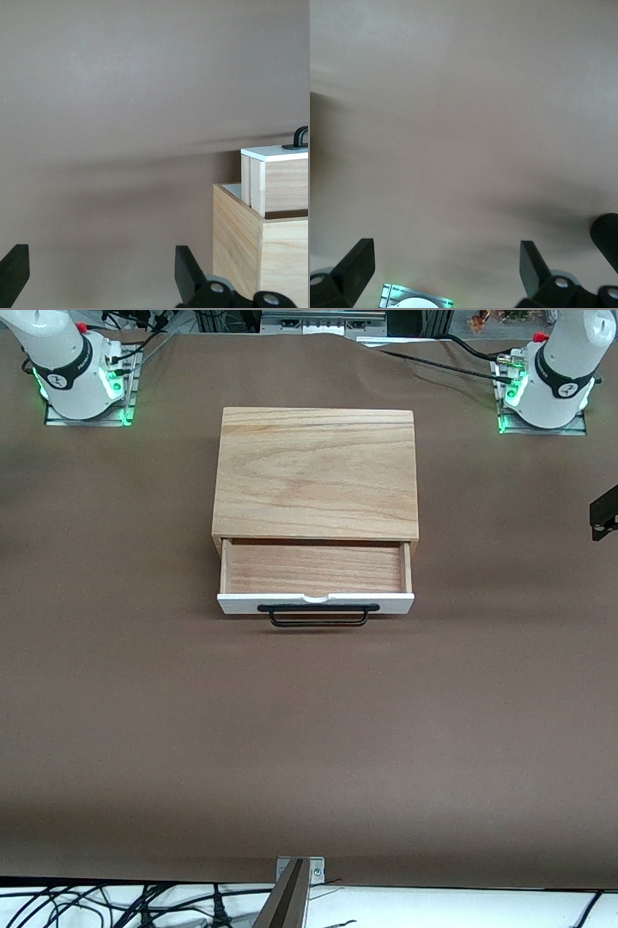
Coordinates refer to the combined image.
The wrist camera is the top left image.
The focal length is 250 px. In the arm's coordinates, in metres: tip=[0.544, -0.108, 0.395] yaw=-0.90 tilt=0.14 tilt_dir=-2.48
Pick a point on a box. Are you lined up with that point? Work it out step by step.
Box: at (290, 256)
Where the gripper would land: (113, 144)
Gap right in the image ≈ 0.283 m
Gap up in the image ≈ -0.153 m
Image right, in the arm's axes = (cos(yaw), sin(yaw)) = (cos(-0.90), sin(-0.90)) = (0.622, -0.783)
Image up, in the arm's axes = (-sin(yaw), cos(yaw)) = (0.783, 0.622)
Move = gap right × image right + gap up × image up = 0.283 × (0.622, -0.783) + (-0.153) × (0.783, 0.622) = (0.056, -0.317) m
New position = tip + move = (0.544, -0.108) + (0.056, -0.317) = (0.600, -0.425) m
Distance to move = √(0.056² + (-0.317)²) = 0.322 m
Lined up (within 0.02 m)? 0.322 ≥ 0.02, so no
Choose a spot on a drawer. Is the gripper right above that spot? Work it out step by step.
Drawer: at (290, 180)
Where the gripper would land: (113, 144)
Gap right in the image ≈ 0.293 m
Gap up in the image ≈ -0.037 m
Image right, in the arm's axes = (cos(yaw), sin(yaw)) = (cos(-0.90), sin(-0.90)) = (0.622, -0.783)
Image up, in the arm's axes = (-sin(yaw), cos(yaw)) = (0.783, 0.622)
Move = gap right × image right + gap up × image up = 0.293 × (0.622, -0.783) + (-0.037) × (0.783, 0.622) = (0.153, -0.252) m
New position = tip + move = (0.544, -0.108) + (0.153, -0.252) = (0.697, -0.360) m
Distance to move = √(0.153² + (-0.252)²) = 0.295 m
Lined up (within 0.02 m)? 0.295 ≥ 0.02, so no
